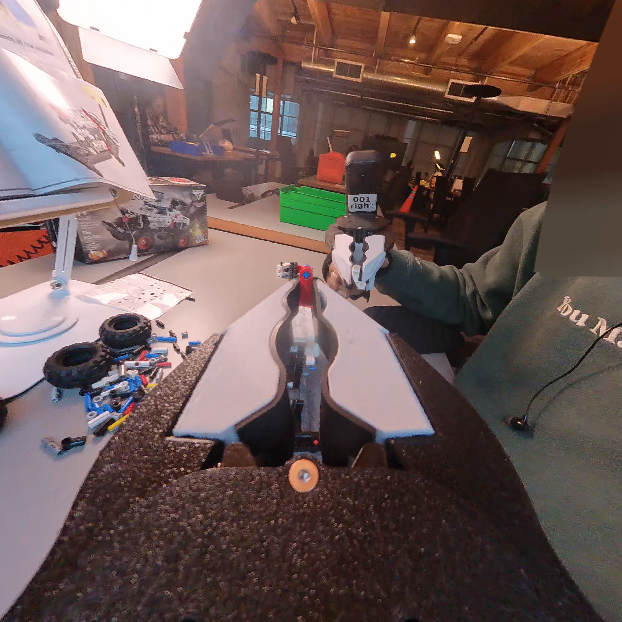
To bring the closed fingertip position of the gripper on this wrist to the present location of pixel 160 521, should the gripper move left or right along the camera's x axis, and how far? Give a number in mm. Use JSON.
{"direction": "left", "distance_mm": 26}

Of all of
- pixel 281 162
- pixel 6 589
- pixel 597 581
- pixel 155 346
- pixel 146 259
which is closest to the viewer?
pixel 6 589

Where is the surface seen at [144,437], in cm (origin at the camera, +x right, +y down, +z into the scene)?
(-4.0, 3.0, 6.2)

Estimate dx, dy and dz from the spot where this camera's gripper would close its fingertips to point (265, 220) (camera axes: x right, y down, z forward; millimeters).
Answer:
(-149, -283, 708)

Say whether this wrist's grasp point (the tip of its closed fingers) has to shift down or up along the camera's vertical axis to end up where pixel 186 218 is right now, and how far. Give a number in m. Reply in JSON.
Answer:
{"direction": "up", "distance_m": 0.200}

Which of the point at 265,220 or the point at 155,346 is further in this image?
the point at 265,220

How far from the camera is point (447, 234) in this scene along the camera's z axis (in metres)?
1.443

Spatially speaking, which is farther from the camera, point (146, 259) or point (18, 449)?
point (146, 259)

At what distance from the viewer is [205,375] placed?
7.9cm

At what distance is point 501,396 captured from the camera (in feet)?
0.987

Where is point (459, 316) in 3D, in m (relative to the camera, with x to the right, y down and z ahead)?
(0.272, 0.010, 0.479)

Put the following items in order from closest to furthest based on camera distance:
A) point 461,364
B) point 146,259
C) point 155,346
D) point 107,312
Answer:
point 155,346
point 107,312
point 461,364
point 146,259

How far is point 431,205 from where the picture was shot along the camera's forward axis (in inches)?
185.44

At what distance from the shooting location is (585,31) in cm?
267.4

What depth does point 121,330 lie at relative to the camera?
0.321 metres

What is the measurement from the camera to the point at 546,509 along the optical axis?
22.1cm

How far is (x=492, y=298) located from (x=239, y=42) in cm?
610.9

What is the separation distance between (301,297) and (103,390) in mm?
266

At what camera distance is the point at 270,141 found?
467.9 centimetres

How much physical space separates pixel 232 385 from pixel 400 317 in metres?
0.452

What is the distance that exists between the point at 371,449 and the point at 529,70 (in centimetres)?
779.8

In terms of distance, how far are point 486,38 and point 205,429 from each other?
6938 mm

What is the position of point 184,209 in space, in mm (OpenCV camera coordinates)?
(-288, -232, 594)

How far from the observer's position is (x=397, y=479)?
52mm

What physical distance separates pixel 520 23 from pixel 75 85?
4.386 metres

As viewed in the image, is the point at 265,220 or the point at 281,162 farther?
the point at 281,162

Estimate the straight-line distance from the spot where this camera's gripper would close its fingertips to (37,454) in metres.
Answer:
0.271
